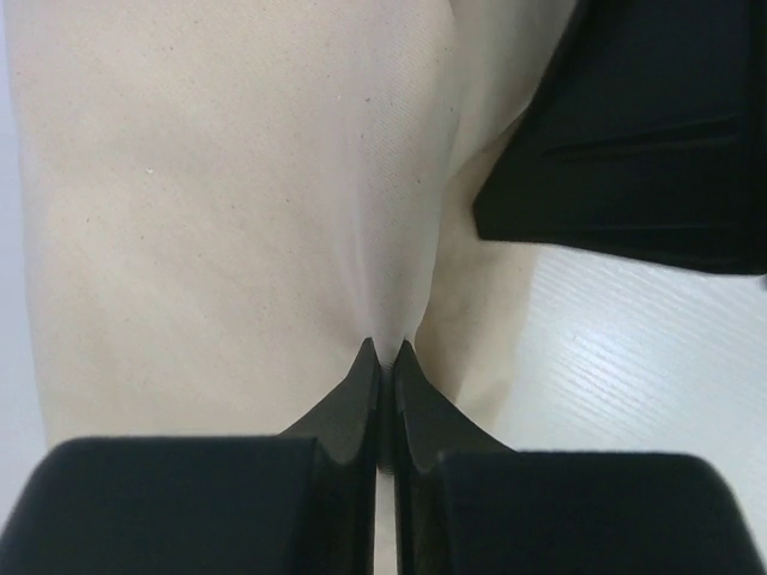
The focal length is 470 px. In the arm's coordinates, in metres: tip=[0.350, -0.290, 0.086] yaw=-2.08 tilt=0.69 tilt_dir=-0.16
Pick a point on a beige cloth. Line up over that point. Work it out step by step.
Beige cloth: at (248, 170)
Where the gripper would land: (420, 315)
Offset right in the picture ~ -0.073 m
Offset up in the picture ~ 0.059 m
Picture right, in the arm's axes = (cos(yaw), sin(yaw)) = (cos(-2.08), sin(-2.08)) = (-0.487, -0.873)
Picture up, in the arm's axes = (-sin(yaw), cos(yaw)) = (0.873, -0.487)
Move = offset right * picture right + offset up * picture up = -0.073 * (-0.487, -0.873) + 0.059 * (0.873, -0.487) = (0.087, 0.035) m
New position = tip + move = (0.350, -0.290) + (0.087, 0.035) = (0.437, -0.255) m
Length of the move = sqrt(0.087**2 + 0.035**2) = 0.094 m
Lined up before moving (within 0.02 m)? 0.094 >= 0.02, so no
